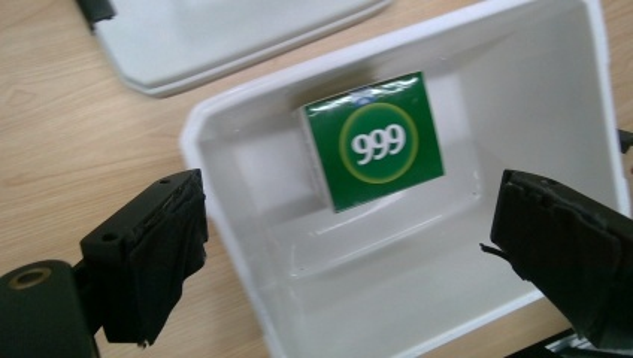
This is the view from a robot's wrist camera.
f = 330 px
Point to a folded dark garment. folded dark garment not visible
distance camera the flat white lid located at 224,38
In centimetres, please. 25.2
